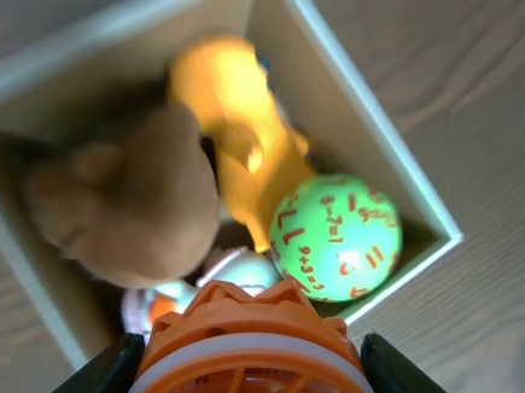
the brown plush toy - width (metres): 0.092
